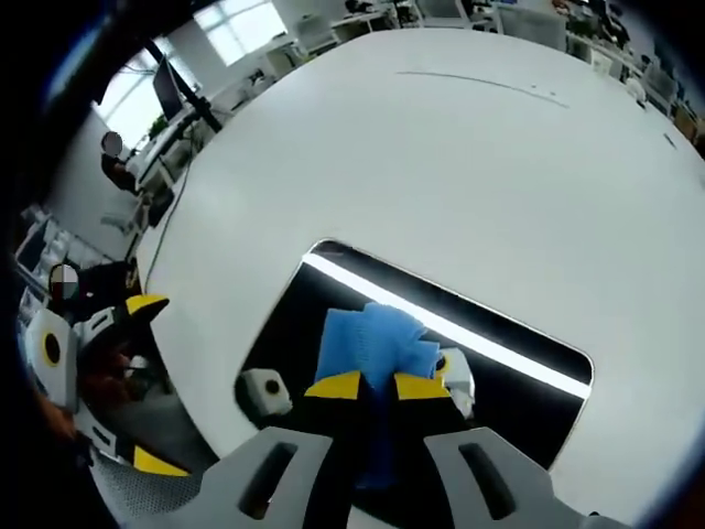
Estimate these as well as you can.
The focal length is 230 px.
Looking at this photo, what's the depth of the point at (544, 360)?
Roughly 0.103 m.
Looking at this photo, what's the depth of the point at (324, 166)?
Roughly 0.236 m.
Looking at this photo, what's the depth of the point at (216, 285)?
Roughly 0.215 m.
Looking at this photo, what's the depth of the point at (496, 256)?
Roughly 0.147 m.
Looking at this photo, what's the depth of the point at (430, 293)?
Roughly 0.144 m.
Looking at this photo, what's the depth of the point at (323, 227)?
Roughly 0.200 m.
